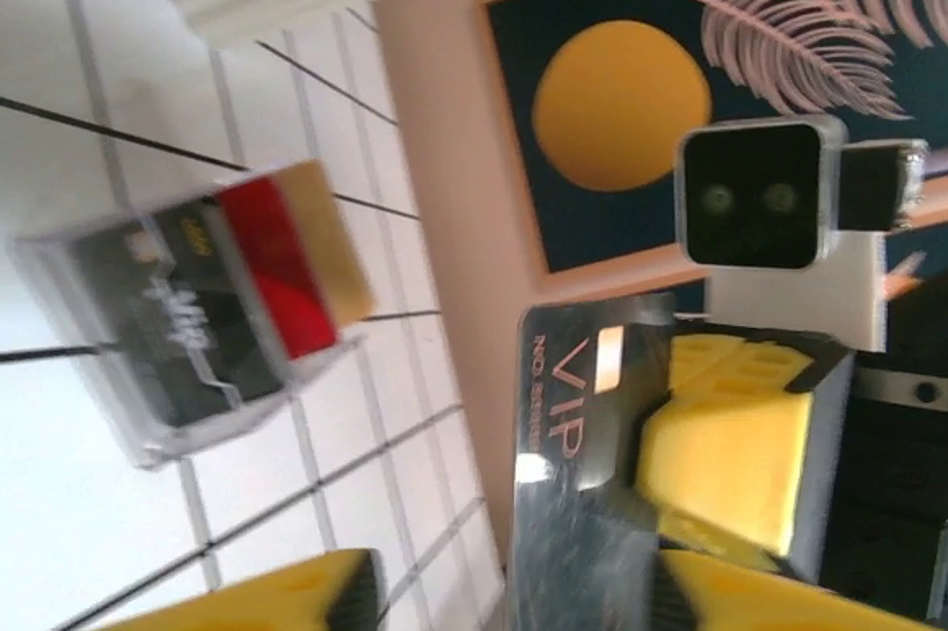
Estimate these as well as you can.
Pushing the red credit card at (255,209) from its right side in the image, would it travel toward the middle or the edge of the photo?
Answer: The edge.
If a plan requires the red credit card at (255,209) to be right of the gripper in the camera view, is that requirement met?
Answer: No.
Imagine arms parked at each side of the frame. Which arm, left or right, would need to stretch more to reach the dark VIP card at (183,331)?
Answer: Right.
